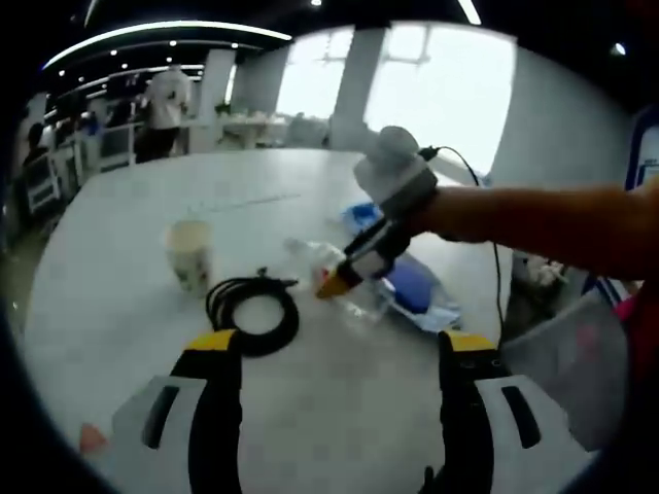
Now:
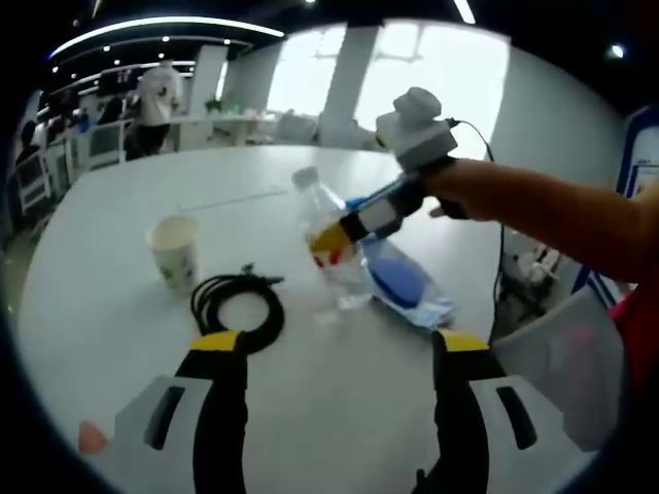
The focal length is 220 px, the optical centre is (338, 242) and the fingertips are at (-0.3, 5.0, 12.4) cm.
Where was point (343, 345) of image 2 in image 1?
[355, 347]
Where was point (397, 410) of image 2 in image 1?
[406, 411]
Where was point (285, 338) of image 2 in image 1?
[300, 339]
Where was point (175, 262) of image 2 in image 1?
[189, 266]
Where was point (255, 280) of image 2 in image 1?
[270, 283]
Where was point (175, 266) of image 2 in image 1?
[189, 269]
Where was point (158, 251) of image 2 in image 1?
[171, 254]
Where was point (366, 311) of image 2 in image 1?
[377, 315]
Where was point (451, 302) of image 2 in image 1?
[460, 307]
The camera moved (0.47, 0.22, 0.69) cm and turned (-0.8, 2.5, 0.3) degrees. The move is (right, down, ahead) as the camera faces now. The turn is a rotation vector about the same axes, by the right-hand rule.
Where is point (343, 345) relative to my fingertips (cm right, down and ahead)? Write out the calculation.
In image 1: (355, 347)
Lens distortion: small
Corrected for the turn = (355, 347) rotated by (0.8, -2.5, -0.3) degrees = (346, 343)
Disparity in x = 346 − 343 = 3 px, too small to triangulate
Depth ≈ 22.9 cm
Right of the camera ≈ 0.6 cm
Down from the camera ≈ 11.7 cm
Offset = (right, down, depth) − fingertips = (0.6, 11.7, 22.9) − (-0.3, 5.0, 12.4) = (0.9, 6.7, 10.5) cm
Between the fingers? no
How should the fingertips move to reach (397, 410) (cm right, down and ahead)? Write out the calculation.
In image 1: (406, 411)
Lens distortion: too large to triangulate
Depth ≈ 16.8 cm
Right of the camera ≈ 6.1 cm
Down from the camera ≈ 17.1 cm
Offset = (right, down, depth) − fingertips = (6.1, 17.1, 16.8) − (-0.3, 5.0, 12.4) = (6.4, 12.1, 4.4) cm
Between the fingers? no
